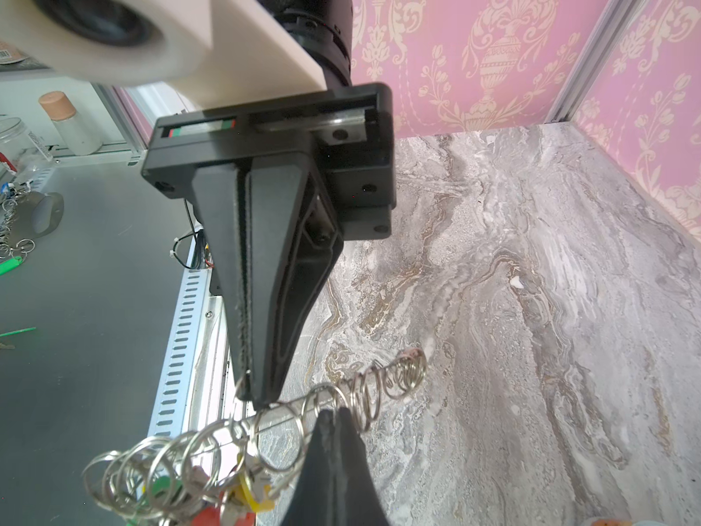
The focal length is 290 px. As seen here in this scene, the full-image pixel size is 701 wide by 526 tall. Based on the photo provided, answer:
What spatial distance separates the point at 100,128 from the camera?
63.7 centimetres

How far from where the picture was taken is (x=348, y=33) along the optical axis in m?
0.16

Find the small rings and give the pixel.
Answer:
[367, 400]

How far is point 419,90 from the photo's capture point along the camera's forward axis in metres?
0.68

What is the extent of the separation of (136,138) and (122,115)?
49mm

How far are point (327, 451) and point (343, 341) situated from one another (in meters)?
0.34

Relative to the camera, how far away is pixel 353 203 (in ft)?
0.47

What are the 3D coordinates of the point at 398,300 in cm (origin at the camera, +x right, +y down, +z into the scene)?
(7.0, 5.2, 44.8)

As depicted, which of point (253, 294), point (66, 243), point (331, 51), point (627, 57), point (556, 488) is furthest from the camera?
point (627, 57)

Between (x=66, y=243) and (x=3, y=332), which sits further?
(x=66, y=243)

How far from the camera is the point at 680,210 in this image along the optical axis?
0.56 meters

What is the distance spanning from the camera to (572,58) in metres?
0.68

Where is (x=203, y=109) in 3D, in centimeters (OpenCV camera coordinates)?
(-6.1, -5.9, 11.7)

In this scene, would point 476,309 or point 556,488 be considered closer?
point 556,488

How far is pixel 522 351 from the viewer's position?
41.1cm

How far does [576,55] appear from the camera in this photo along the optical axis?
26.47 inches

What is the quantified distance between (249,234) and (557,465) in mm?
414

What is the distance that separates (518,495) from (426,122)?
69.0 cm
